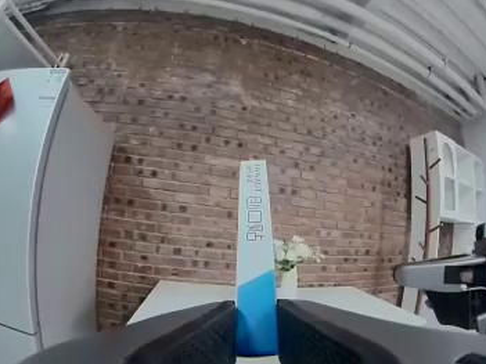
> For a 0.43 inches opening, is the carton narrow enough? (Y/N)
N.
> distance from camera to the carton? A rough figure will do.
5 inches.
